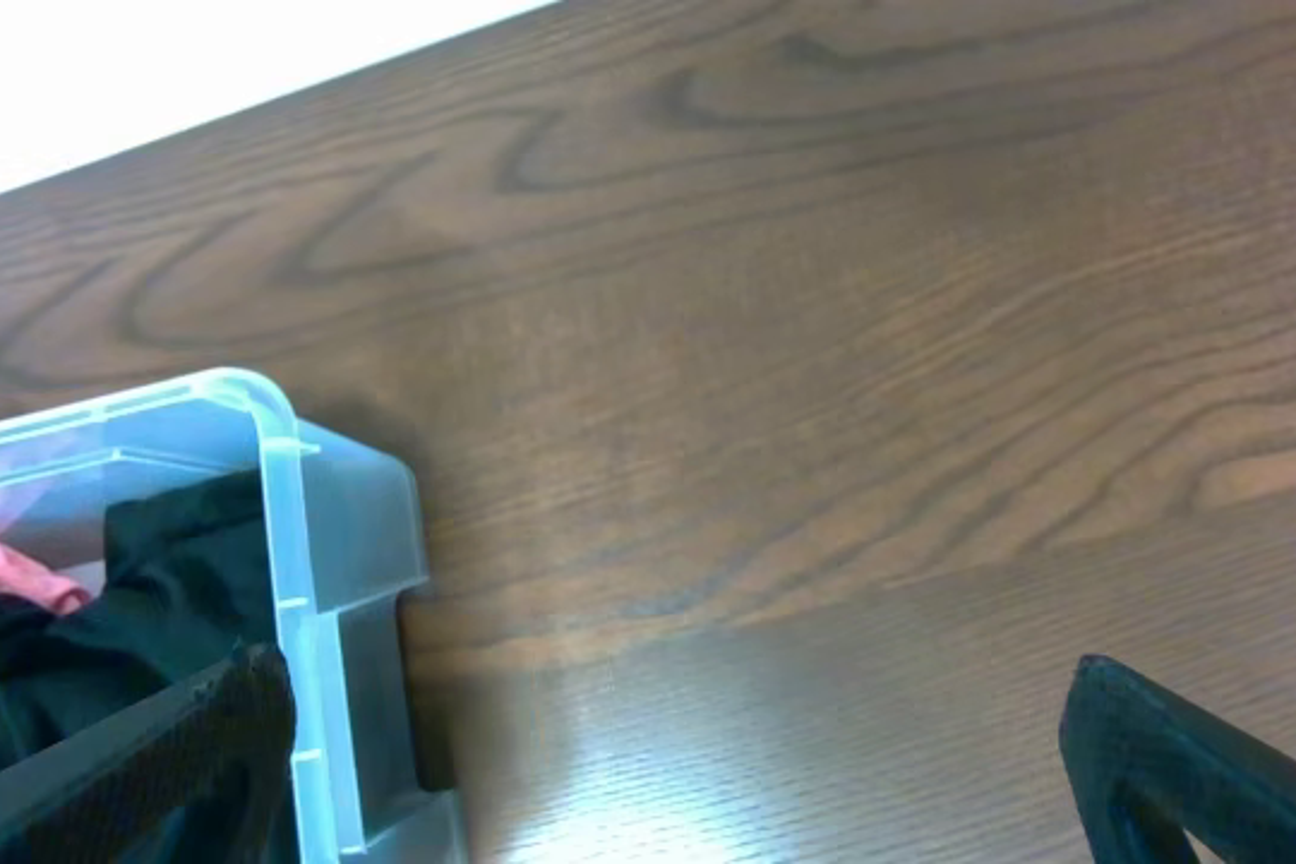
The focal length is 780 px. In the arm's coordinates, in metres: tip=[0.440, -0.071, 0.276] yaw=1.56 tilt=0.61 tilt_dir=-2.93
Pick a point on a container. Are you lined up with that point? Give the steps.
Container: at (25, 478)
Spot straight below the gripper: (768, 598)
Offset right in the picture ≈ -0.295 m
Offset up in the picture ≈ 0.048 m
Picture right, in the arm's axes = (cos(yaw), sin(yaw)) = (cos(1.56), sin(1.56)) = (0.011, 1.000)
Picture up, in the arm's axes = (-sin(yaw), cos(yaw)) = (-1.000, 0.011)
Move = offset right × picture right + offset up × picture up = -0.295 × (0.011, 1.000) + 0.048 × (-1.000, 0.011) = (-0.051, -0.294) m
Target = tip + move = (0.440, -0.071) + (-0.051, -0.294) = (0.389, -0.365) m
Length of the move = √((-0.051)² + (-0.294)²) = 0.298 m
Lined up (within 0.02 m)? 0.298 ≥ 0.02, so no
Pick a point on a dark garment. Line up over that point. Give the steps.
Dark garment: at (30, 673)
Spot straight below the gripper: (768, 598)
Offset right in the picture ≈ -0.355 m
Offset up in the picture ≈ -0.040 m
Picture right, in the arm's axes = (cos(yaw), sin(yaw)) = (cos(1.56), sin(1.56)) = (0.011, 1.000)
Picture up, in the arm's axes = (-sin(yaw), cos(yaw)) = (-1.000, 0.011)
Move = offset right × picture right + offset up × picture up = -0.355 × (0.011, 1.000) + (-0.040) × (-1.000, 0.011) = (0.036, -0.355) m
Target = tip + move = (0.440, -0.071) + (0.036, -0.355) = (0.476, -0.426) m
Length of the move = √(0.036² + (-0.355)²) = 0.357 m
Lined up before moving (within 0.02 m)? 0.357 ≥ 0.02, so no
